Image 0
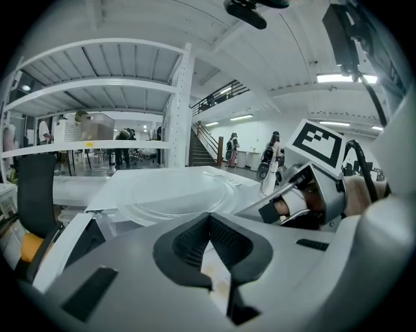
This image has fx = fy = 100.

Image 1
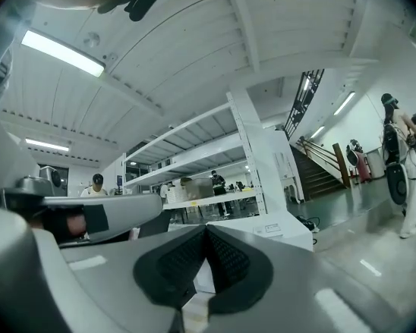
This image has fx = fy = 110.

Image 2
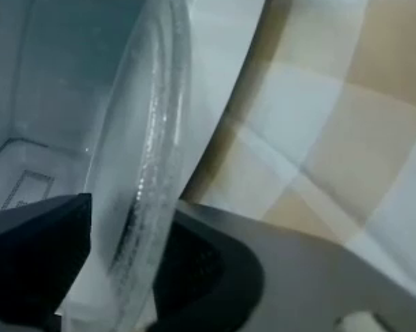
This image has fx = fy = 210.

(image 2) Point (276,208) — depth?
about 9.3 centimeters
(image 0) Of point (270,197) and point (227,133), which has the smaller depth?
point (270,197)
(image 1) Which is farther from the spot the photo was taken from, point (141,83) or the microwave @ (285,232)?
point (141,83)
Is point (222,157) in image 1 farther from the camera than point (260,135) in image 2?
yes
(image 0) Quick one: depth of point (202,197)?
about 20.7 centimeters
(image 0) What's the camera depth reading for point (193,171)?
about 39.3 centimeters
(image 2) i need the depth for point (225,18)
about 7.3 centimeters
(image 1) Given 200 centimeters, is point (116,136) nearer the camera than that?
no
